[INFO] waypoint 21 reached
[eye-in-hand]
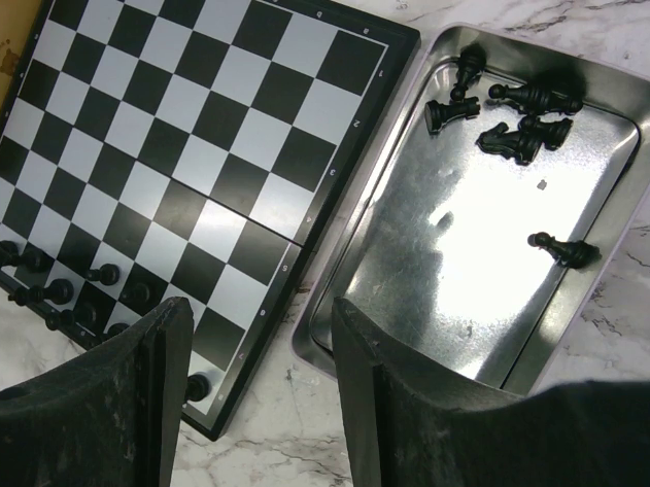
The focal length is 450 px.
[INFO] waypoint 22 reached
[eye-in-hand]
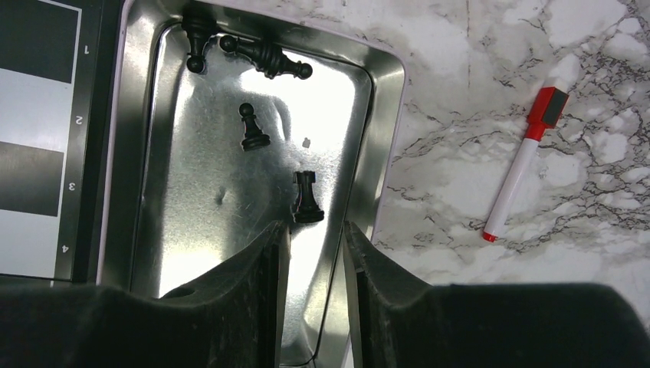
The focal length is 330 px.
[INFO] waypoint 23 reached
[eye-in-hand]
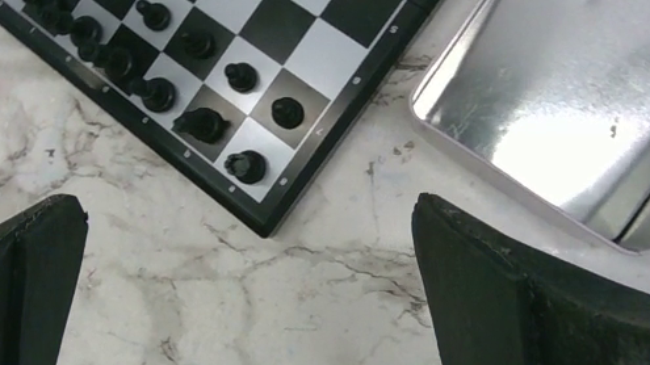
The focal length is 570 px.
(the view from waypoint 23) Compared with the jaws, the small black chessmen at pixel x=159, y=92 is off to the left.
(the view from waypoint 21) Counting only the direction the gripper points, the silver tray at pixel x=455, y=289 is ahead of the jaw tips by 6.6 centimeters.
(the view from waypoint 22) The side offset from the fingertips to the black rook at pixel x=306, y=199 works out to 0.6 centimeters left.
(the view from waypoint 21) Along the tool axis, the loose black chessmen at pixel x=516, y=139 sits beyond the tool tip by 11.8 centimeters.
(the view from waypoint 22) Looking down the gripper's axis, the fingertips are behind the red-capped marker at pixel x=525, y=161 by 6.7 centimeters.
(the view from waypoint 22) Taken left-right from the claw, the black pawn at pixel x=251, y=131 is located 3.4 centimeters left.
